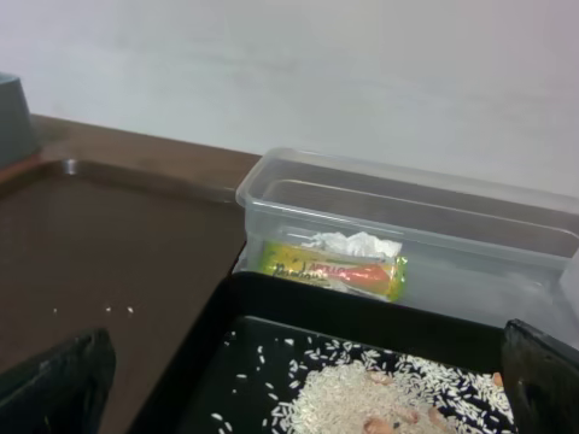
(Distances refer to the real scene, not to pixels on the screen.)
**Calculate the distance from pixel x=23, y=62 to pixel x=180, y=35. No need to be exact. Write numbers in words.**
Two hundred ninety-seven millimetres

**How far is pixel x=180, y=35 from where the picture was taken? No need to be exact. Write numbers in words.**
Five hundred seventy-six millimetres

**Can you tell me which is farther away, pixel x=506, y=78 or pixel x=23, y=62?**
Pixel x=23, y=62

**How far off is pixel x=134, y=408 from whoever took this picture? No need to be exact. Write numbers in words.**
Two hundred fifty-two millimetres

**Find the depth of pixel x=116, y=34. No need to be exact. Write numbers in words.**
Five hundred ninety-eight millimetres

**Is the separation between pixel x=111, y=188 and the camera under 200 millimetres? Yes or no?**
No

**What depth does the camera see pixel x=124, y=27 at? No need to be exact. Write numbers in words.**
Five hundred ninety millimetres

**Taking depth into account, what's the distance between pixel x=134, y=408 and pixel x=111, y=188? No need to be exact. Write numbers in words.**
Three hundred sixteen millimetres

